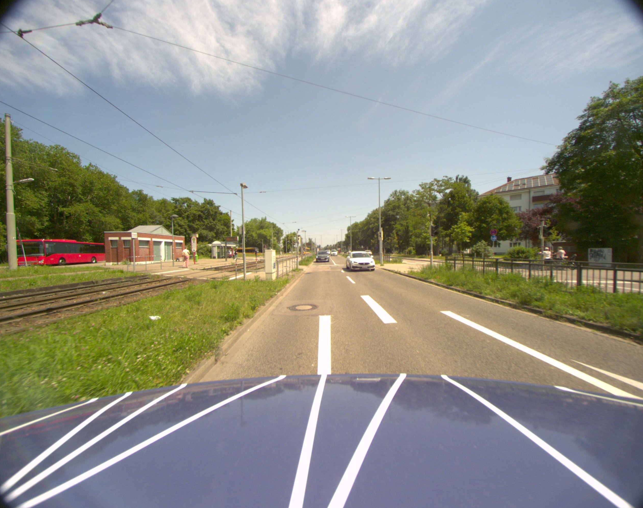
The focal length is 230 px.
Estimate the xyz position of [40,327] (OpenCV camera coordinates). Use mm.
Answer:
(-6265, 1653, 5286)

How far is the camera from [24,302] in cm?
787

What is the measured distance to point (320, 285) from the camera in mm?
10127

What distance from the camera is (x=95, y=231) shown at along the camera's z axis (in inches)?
1964

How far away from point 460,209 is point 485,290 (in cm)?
4347

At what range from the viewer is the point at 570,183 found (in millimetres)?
17230

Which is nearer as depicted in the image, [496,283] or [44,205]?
[496,283]

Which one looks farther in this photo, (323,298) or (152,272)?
(152,272)

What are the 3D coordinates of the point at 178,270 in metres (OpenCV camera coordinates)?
(-10.96, 1.28, 18.13)

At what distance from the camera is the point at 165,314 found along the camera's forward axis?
5068mm

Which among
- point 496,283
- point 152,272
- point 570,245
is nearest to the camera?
point 496,283

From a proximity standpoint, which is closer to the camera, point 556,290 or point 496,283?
point 556,290

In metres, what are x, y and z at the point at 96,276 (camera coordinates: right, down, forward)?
(-11.43, 1.17, 12.05)

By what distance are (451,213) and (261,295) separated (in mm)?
46840

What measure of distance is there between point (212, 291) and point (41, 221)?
58286 mm

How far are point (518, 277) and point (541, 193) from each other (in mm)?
57636

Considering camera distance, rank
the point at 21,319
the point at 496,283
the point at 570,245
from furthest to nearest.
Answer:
the point at 570,245, the point at 496,283, the point at 21,319

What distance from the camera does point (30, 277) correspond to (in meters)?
12.5

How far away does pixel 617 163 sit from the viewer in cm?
1862

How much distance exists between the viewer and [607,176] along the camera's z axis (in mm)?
16373

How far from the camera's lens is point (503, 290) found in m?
6.65

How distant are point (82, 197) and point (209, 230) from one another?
24.3 meters

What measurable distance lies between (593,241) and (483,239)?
51.2ft
